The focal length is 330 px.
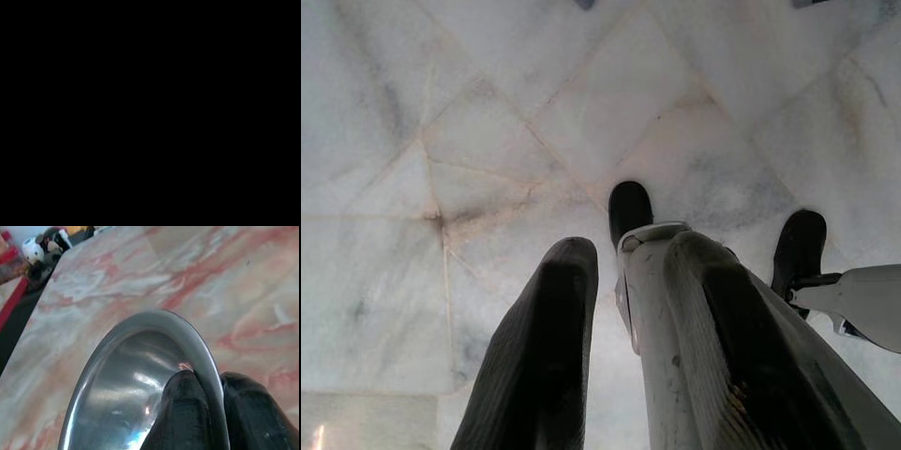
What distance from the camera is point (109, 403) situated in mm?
169

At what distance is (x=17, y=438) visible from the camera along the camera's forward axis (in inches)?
12.25

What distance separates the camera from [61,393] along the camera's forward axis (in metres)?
0.336

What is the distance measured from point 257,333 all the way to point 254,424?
21.2cm

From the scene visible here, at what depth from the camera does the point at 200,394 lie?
78 mm

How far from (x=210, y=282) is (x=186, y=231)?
7.57 inches

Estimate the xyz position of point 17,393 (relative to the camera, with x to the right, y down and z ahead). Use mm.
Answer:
(-148, 63, 379)

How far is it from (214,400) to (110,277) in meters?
0.459

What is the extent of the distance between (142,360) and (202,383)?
2.59 inches

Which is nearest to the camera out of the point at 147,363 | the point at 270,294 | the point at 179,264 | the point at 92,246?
the point at 147,363

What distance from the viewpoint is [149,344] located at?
14.5 centimetres

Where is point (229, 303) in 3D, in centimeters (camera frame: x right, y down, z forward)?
(7.8, -3.4, 31.7)

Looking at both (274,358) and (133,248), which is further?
(133,248)

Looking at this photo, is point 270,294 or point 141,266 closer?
point 270,294

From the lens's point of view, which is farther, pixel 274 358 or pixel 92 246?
pixel 92 246

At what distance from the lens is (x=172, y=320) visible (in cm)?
11.7

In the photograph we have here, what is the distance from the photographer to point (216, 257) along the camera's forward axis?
1.325 ft

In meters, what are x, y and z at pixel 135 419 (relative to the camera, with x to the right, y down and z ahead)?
(-0.007, 0.041, 0.163)

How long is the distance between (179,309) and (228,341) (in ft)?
0.299

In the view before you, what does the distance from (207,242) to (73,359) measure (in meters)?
0.237

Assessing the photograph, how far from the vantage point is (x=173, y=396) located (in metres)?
0.077

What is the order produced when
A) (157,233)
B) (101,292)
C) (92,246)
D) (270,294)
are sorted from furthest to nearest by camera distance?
1. (92,246)
2. (157,233)
3. (101,292)
4. (270,294)

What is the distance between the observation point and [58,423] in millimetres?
300
